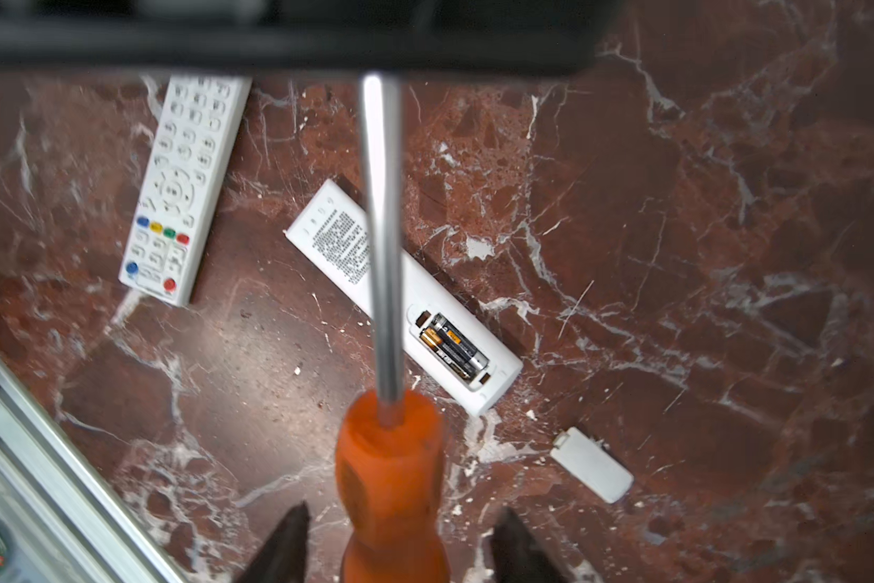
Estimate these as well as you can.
- forward reach from fingertips to the white remote control near 335,241: 180 mm
- TCP line-up move for the white remote control near 335,241: 38 mm left and 22 mm up
